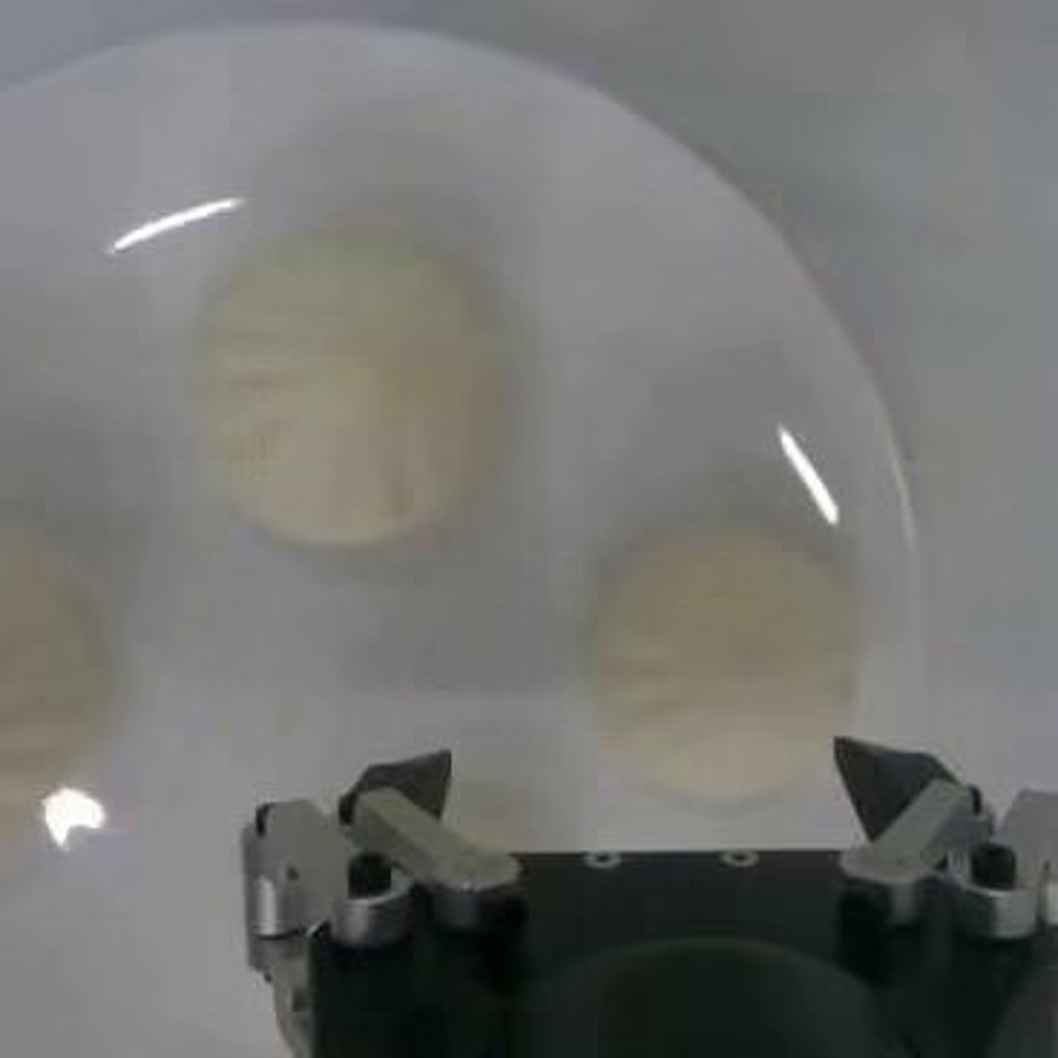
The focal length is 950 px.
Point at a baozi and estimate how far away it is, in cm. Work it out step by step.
Location: (728, 659)
Edges: (721, 527), (721, 797)
Span in pixels = 797 − 527 = 270 px
Physical span ≈ 8.5 cm
Depth = focal length × physical span ÷ span in pixels = 950 × 8.5 ÷ 270 = 29.9 cm
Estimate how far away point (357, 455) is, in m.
0.258
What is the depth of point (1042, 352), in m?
0.333
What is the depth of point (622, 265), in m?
0.268
